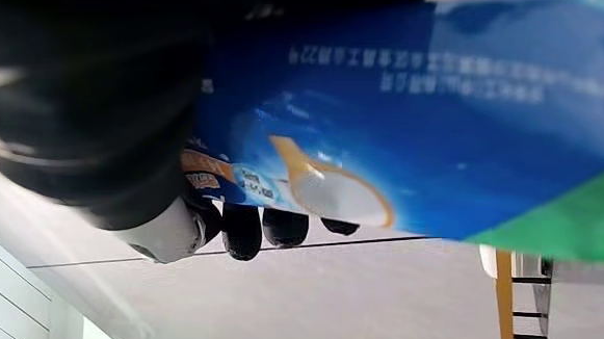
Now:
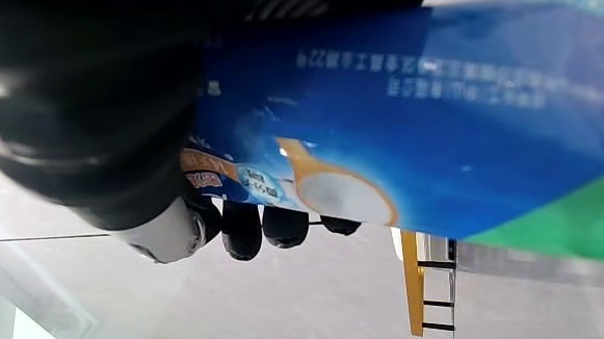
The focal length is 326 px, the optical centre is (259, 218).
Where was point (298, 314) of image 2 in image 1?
[368, 325]
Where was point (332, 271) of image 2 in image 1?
[404, 284]
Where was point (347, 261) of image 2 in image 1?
[420, 273]
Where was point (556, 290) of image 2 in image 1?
out of view
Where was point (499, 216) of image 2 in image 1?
on the gripper
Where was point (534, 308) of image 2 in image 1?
out of view
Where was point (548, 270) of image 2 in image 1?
out of view
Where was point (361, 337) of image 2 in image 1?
out of view
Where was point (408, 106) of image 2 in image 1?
on the gripper
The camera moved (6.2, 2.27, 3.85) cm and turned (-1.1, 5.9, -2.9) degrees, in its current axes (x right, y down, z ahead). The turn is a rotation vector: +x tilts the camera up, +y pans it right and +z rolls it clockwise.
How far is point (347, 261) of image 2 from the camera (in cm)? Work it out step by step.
Match in image 1: (420, 273)
Lens distortion: small
Without the rotation = (420, 273) rotated by (1.1, -5.9, 2.9) degrees = (377, 271)
Shift in x = 377 - 347 = 30 px
Pixels from centre = 377 - 259 = 118 px
Depth = (focal length * move right - pixels from centre * move ahead) / shift = (326 * 6.2 - 118 * 3.85) / 30 = (2021.2 - 454.3) / 30 = 1566.9 / 30 = 52.2 cm
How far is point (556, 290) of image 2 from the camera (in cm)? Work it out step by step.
Match in image 1: out of view, so can't triangulate
Depth by eye ≈ 42.5 cm
